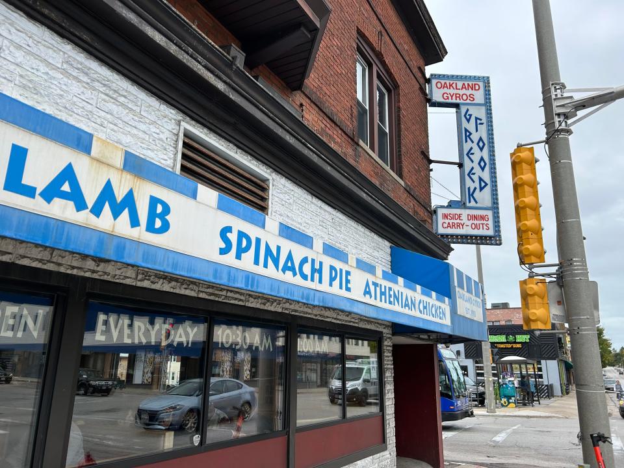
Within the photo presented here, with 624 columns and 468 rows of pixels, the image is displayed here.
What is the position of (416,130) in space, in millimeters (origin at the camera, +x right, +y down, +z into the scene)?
(2344, -2315, 10977)

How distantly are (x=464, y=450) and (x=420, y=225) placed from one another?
7021mm

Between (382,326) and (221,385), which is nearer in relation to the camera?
(221,385)

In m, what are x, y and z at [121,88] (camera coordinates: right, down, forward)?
(-1.53, -1.17, 3.93)

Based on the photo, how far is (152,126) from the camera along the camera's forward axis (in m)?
4.20

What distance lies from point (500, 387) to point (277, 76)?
26874mm

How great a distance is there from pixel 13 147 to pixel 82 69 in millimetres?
1662

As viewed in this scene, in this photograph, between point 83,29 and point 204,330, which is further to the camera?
point 204,330

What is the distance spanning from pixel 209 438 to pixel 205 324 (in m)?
1.07

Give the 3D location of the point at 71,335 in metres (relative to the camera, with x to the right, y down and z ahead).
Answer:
(-1.71, 0.72, 3.46)

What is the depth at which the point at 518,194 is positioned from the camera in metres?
6.36

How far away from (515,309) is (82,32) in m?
50.9

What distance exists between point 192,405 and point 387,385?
182 inches

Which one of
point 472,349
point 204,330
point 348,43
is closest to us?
point 204,330

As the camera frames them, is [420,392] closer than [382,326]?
No

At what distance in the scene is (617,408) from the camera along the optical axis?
91.1ft

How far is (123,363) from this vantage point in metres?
3.95

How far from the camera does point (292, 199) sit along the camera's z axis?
19.9 feet

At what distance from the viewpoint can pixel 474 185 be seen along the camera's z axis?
10.8 metres

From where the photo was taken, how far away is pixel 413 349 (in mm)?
10578

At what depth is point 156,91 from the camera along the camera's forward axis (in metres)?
4.21

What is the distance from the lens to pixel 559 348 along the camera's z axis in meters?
39.0

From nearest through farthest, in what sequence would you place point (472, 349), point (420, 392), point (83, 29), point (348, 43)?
point (83, 29), point (348, 43), point (420, 392), point (472, 349)
